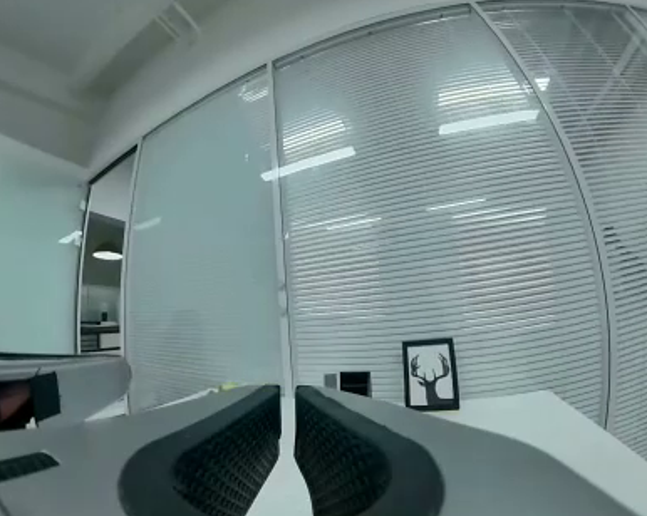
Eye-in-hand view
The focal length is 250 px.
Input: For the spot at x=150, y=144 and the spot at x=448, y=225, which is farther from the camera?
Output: the spot at x=150, y=144
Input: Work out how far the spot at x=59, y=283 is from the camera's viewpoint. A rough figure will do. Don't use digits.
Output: one hundred fifty-one centimetres
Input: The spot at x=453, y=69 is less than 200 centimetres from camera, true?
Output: yes
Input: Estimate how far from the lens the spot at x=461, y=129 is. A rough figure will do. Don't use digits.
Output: eighty-five centimetres
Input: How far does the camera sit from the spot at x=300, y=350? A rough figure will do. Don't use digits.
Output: eighty-nine centimetres
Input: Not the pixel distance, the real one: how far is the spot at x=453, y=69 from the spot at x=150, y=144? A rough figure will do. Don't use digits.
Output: one hundred ninety centimetres
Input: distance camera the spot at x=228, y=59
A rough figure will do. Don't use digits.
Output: one hundred thirty-six centimetres
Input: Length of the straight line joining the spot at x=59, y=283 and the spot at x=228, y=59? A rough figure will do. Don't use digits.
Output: two hundred thirty-two centimetres
